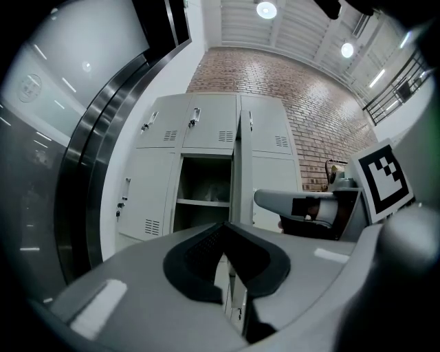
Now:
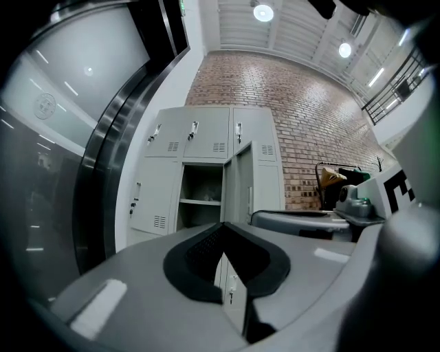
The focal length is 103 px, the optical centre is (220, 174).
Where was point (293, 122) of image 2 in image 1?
[299, 118]
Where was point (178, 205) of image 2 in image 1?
[175, 205]
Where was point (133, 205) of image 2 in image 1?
[120, 205]
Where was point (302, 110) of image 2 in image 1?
[307, 106]
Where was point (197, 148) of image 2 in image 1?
[199, 138]
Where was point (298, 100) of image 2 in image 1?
[302, 96]
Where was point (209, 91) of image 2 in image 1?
[210, 84]
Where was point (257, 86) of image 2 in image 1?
[260, 81]
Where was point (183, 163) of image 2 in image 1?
[182, 155]
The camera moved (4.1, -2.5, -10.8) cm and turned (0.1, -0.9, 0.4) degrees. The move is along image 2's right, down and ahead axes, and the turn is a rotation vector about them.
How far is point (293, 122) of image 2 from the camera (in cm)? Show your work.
Same point in image 1: (299, 118)
Lens distortion: too large to triangulate
Estimated depth ≈ 115.1 cm
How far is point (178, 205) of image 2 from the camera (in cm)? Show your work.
Same point in image 1: (175, 205)
Lens distortion: small
With the camera's turn undone = (175, 205) rotated by (-0.1, 0.9, -0.4) degrees = (177, 205)
Shift in x = 177 - 178 = -1 px, too small to triangulate
Estimated depth ≈ 52.1 cm
